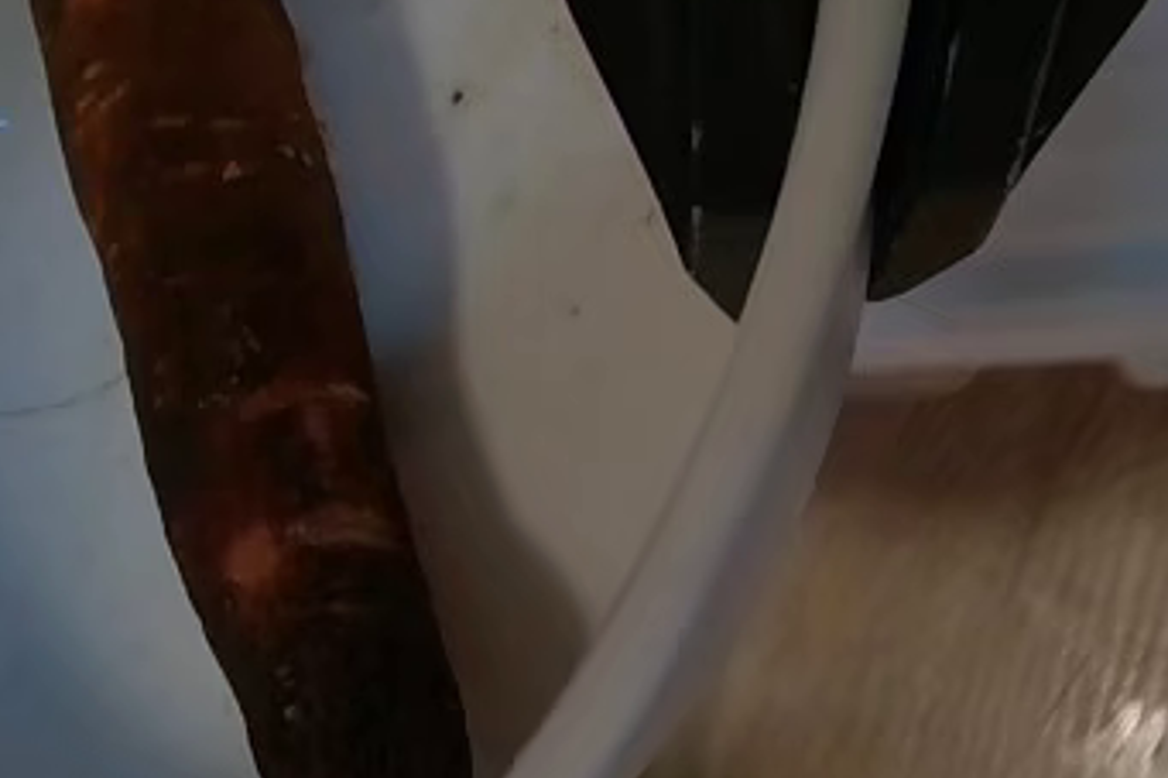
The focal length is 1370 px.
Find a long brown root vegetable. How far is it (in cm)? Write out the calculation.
Position in the image: (272, 467)
Edges: (137, 422), (369, 360)
Span in the image = √((369 − 137)² + (422 − 360)²) = 240 px
Real span ≈ 2.2 cm
Depth = focal length × real span / span in the image = 1370 × 2.2 / 240 = 12.6 cm
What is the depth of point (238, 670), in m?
0.120
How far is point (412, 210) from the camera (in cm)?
14.3
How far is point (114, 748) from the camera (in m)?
0.146
